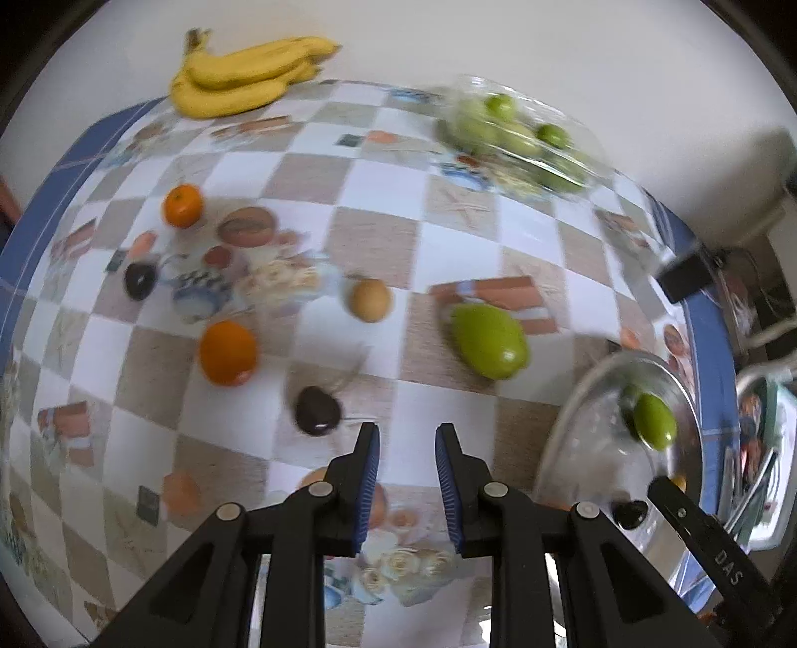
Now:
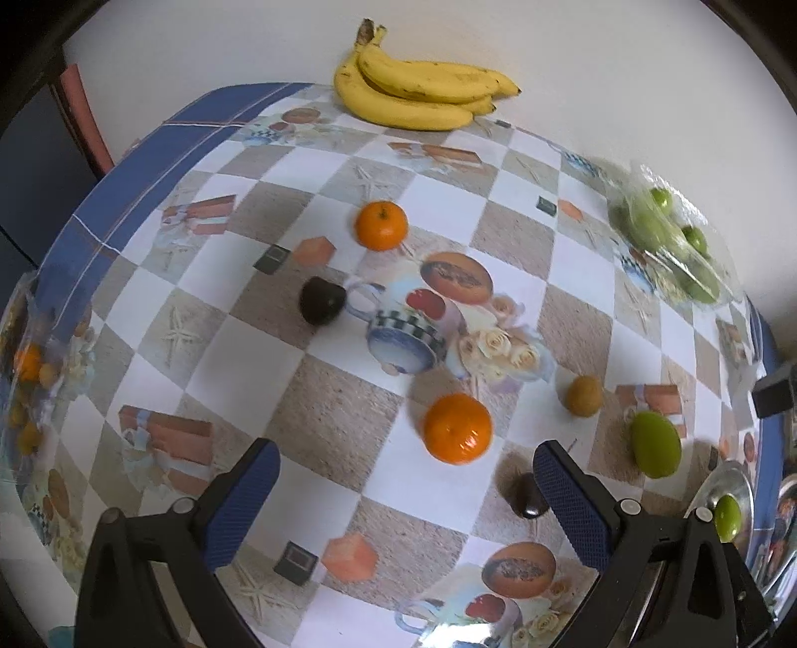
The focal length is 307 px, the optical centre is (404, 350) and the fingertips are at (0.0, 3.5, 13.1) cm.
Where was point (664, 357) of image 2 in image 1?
[505, 249]
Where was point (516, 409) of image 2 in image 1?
[300, 328]
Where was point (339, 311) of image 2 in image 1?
[155, 284]
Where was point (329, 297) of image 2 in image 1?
[140, 276]
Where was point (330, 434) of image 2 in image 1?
[152, 384]
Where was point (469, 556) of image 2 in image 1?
[276, 483]
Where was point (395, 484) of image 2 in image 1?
[199, 418]
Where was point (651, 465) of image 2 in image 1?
[483, 363]
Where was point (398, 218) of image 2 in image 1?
[191, 195]
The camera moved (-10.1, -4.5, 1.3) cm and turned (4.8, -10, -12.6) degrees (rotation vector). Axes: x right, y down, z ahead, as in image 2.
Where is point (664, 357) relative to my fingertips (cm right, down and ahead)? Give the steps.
In image 1: (505, 249)
Lens distortion: too large to triangulate
Depth ~ 20.3 cm
Right of the camera ~ 23.6 cm
Down from the camera ~ 0.6 cm
Offset = (right, down, depth) - fingertips = (23.6, 0.6, 20.3) - (0.0, 3.5, 13.1) = (23.6, -2.9, 7.2) cm
Between the fingers? no
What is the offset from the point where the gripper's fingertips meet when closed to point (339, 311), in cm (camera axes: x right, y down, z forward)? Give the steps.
In image 1: (155, 284)
Lens distortion: too large to triangulate
Depth ~ 18.1 cm
Right of the camera = (x - centre x) * depth / focal length = (339 - 404) * 18.1 / 307 = -3.8 cm
Down from the camera = (y - centre y) * depth / focal length = (311 - 350) * 18.1 / 307 = -2.3 cm
Offset = (right, down, depth) - fingertips = (-3.8, -2.3, 18.1) - (0.0, 3.5, 13.1) = (-3.8, -5.8, 5.0) cm
Between the fingers? no
